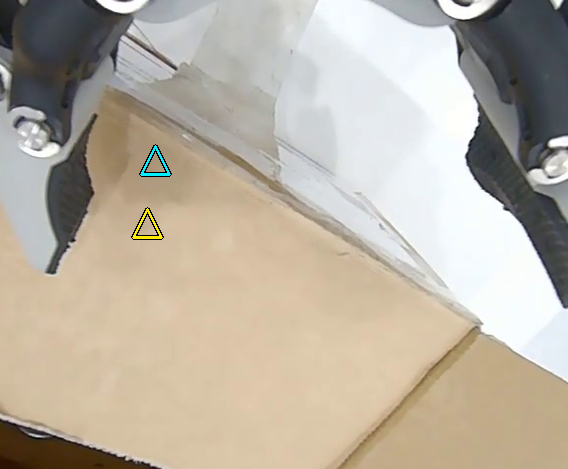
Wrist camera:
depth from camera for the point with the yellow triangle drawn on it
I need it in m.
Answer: 0.147
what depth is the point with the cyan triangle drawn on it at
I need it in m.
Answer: 0.139
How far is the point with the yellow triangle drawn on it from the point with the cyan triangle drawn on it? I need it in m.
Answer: 0.020
